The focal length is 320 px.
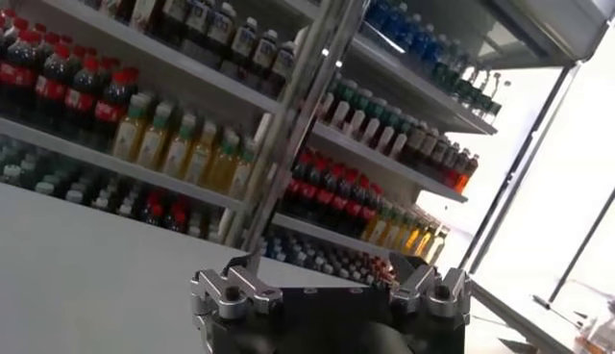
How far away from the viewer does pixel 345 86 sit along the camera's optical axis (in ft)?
3.879

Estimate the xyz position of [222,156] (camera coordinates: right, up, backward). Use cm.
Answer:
(-29.5, 8.0, -105.5)

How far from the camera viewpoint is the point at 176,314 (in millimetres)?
363

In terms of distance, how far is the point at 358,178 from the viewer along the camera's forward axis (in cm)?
135.1

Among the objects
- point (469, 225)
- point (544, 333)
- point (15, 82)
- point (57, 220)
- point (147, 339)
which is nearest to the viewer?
point (147, 339)

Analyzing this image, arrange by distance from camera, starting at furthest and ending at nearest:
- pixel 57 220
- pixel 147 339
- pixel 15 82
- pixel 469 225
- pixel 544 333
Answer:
pixel 469 225 > pixel 544 333 > pixel 15 82 > pixel 57 220 > pixel 147 339

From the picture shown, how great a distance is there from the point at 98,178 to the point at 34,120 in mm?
296

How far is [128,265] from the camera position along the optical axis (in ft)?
1.325

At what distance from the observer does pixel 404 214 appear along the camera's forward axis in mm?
1368

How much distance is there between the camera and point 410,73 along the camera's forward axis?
1.236m

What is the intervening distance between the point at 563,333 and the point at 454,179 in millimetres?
686

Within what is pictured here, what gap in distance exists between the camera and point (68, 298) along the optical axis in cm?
31.5

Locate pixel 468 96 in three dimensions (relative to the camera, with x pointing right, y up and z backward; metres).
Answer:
(0.708, 0.375, -1.408)

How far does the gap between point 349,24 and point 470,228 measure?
3.695ft

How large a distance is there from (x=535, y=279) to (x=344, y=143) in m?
2.389

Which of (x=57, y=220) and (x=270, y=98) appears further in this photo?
(x=270, y=98)

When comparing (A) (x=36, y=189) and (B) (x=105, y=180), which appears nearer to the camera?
(A) (x=36, y=189)

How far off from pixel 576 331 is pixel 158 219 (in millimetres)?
1589

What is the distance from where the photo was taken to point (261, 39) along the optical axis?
1.018m

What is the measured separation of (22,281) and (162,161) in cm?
73.4

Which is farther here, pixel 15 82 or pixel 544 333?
pixel 544 333

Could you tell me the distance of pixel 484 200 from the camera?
154.7cm

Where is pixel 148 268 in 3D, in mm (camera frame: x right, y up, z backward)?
(-215, -117, -416)
